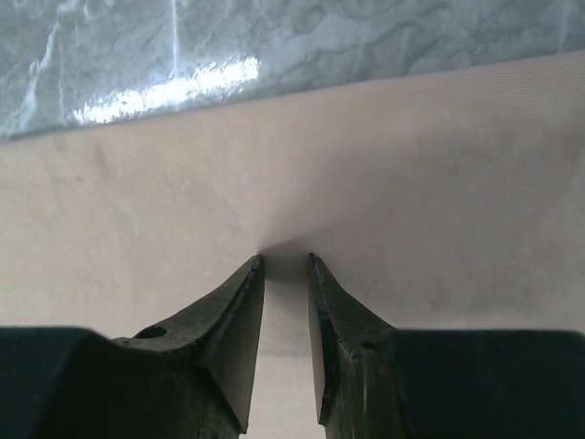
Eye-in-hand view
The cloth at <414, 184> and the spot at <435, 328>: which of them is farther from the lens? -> spot at <435, 328>
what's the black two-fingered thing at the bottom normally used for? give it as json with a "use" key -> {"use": "gripping and picking up objects"}
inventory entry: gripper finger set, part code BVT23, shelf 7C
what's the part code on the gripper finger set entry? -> it's BVT23
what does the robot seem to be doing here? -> reaching down towards the beige fabric
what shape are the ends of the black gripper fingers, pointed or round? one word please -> pointed
